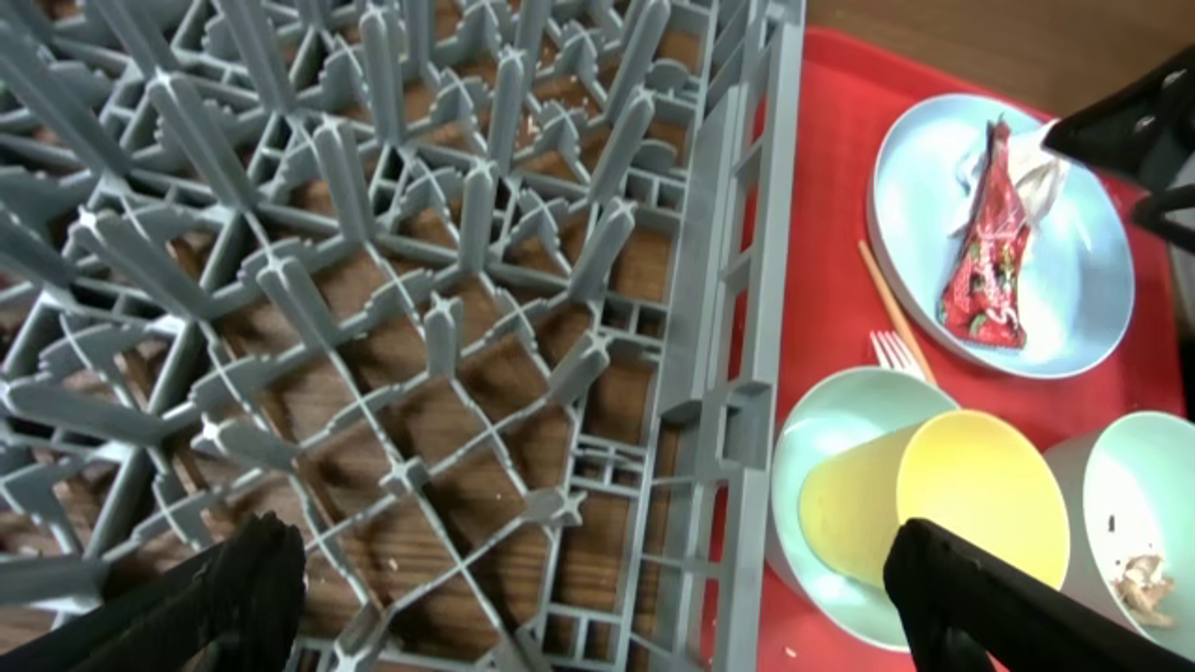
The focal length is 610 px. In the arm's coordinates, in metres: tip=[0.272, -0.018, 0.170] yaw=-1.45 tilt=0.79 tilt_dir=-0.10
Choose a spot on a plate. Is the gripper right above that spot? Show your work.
Plate: at (1076, 269)
Spot straight below the gripper: (506, 537)
Error right in the image: about 0.353 m
Error up in the image: about 0.164 m
Image right, in the arm's axes = (cos(yaw), sin(yaw)) = (cos(-1.45), sin(-1.45)) = (0.121, -0.993)
Image up, in the arm's axes = (-sin(yaw), cos(yaw)) = (0.993, 0.121)
Move = error right * image right + error up * image up = 0.353 * (0.121, -0.993) + 0.164 * (0.993, 0.121) = (0.206, -0.331) m
New position = tip + move = (0.272, -0.018) + (0.206, -0.331) = (0.478, -0.349) m
Length of the move = sqrt(0.206^2 + (-0.331)^2) = 0.390 m
Lined up (within 0.02 m)? 0.390 >= 0.02, so no
